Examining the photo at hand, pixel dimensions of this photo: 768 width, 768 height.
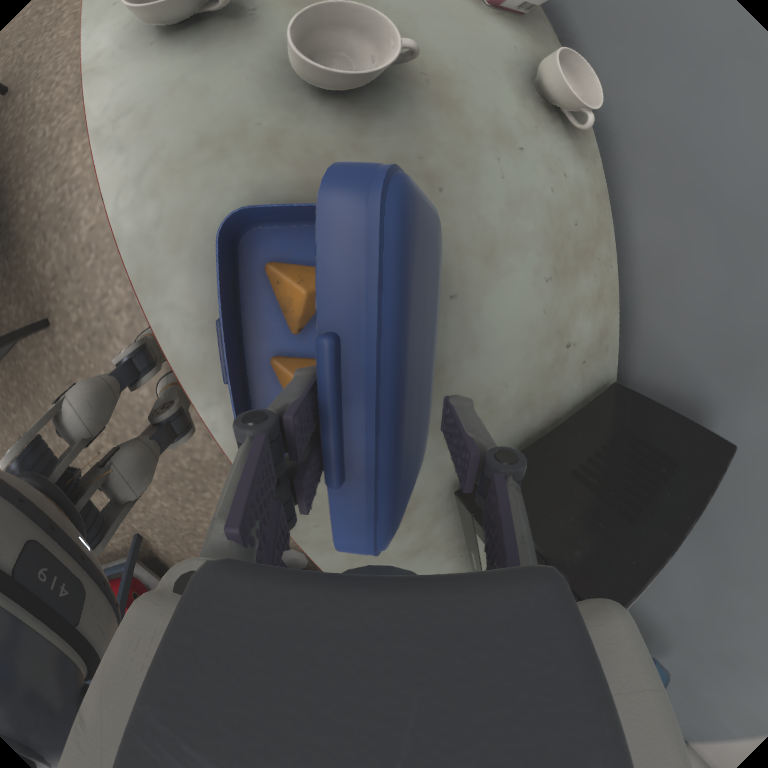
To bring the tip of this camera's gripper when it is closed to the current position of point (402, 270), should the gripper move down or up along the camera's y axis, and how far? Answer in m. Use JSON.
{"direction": "up", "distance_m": 0.061}

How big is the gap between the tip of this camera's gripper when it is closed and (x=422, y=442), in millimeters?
101

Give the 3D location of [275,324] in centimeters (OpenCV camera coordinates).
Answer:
(-9.2, -5.0, 25.2)

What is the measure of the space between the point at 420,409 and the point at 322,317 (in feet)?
0.329

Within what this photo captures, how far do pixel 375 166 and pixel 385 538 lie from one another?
0.174 m

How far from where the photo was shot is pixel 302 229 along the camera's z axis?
23.0 centimetres

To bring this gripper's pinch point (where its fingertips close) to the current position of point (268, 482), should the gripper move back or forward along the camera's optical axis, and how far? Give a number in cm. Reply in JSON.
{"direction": "back", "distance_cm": 5.1}

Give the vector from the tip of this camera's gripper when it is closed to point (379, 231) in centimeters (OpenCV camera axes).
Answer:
(-0.2, -7.1, -3.4)

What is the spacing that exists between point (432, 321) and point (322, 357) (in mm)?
102

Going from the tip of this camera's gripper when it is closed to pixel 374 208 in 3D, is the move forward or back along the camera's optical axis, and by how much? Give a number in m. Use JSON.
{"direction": "back", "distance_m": 0.037}

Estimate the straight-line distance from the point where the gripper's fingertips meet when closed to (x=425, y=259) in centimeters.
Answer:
8.5

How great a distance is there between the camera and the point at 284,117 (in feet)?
0.616

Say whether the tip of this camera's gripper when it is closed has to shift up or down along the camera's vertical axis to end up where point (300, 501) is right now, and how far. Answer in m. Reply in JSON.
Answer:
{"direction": "down", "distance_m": 0.024}

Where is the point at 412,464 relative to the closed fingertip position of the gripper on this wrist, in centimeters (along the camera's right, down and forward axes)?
(1.8, 3.1, 6.2)

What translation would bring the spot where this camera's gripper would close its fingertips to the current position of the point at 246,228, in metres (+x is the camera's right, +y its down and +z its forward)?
(-0.110, -0.143, 0.081)

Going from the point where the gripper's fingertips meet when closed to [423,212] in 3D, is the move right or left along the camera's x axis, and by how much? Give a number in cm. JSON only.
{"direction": "right", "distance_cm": 1.8}

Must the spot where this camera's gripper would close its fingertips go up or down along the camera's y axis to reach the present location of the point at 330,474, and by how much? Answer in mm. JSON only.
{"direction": "down", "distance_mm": 19}

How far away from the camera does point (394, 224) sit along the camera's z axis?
0.099 m

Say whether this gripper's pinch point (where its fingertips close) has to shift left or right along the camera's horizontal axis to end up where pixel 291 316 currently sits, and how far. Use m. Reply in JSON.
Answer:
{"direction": "left", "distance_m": 0.075}

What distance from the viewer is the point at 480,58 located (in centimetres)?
20.3
